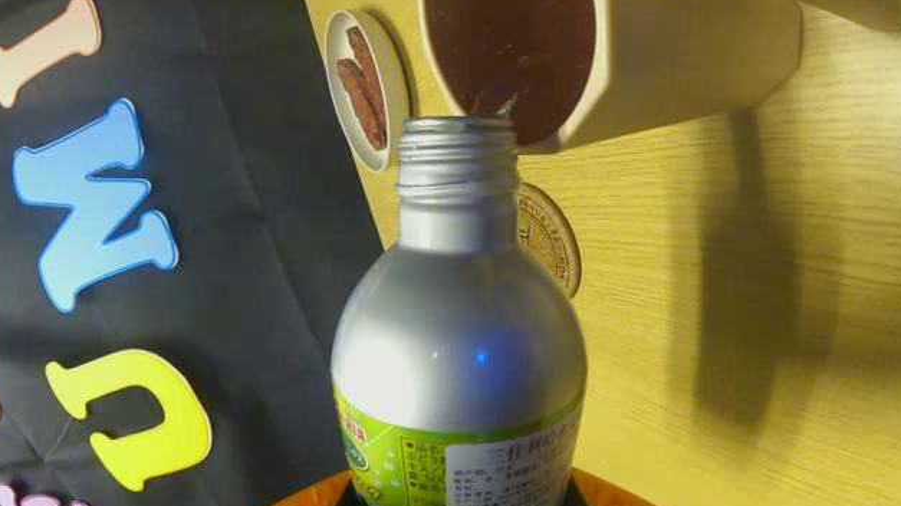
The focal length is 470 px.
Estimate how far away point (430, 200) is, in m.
0.093
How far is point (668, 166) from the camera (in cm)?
19.3
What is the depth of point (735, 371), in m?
0.204
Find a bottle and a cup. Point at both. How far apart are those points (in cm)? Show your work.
Bottle: at (457, 341), depth ≈ 8.8 cm
Cup: at (617, 53), depth ≈ 8.6 cm
Gap in the image plane ≈ 7.8 cm
Depth gap = 8.8 - 8.6 = 0.2 cm
Total distance = √(gap in the image plane² + depth gap²) = √(7.8² + 0.2²) = 7.8 cm
